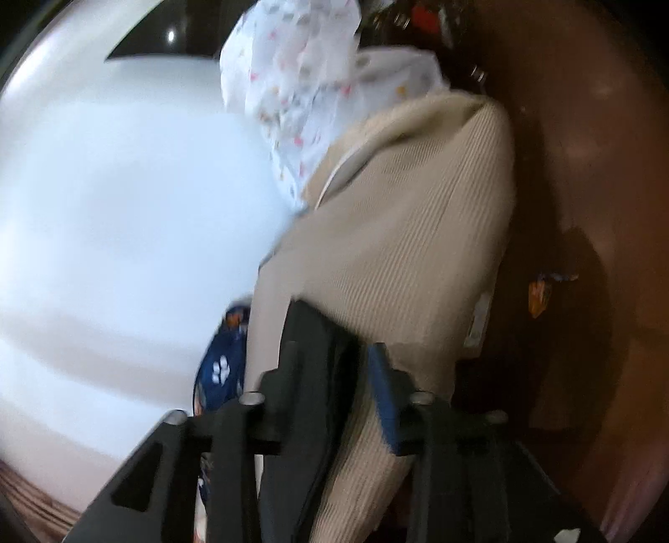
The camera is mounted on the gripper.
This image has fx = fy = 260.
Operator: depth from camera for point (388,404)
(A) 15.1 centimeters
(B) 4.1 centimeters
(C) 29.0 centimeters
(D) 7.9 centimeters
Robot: D
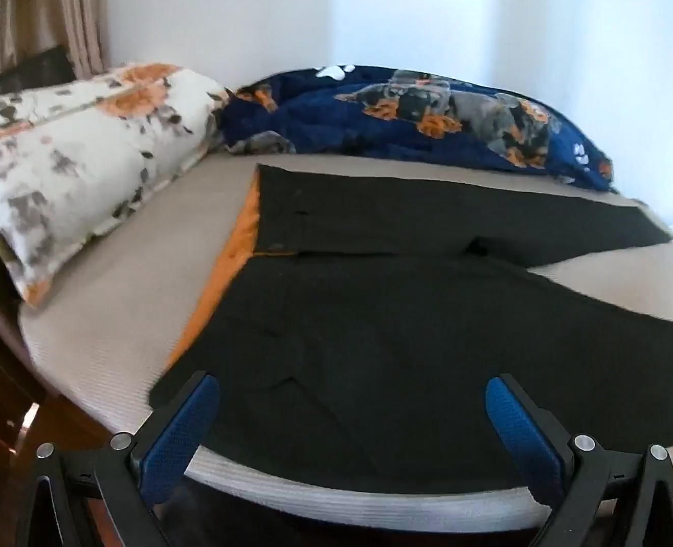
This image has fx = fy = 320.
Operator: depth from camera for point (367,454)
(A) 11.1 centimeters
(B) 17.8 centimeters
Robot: B
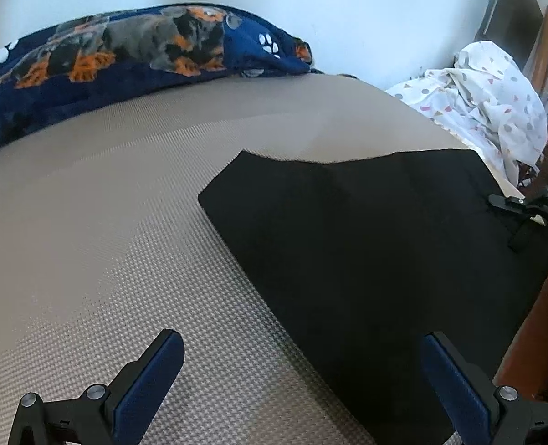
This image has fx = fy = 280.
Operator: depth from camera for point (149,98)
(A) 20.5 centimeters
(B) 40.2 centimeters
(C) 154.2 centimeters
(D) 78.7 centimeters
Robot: B
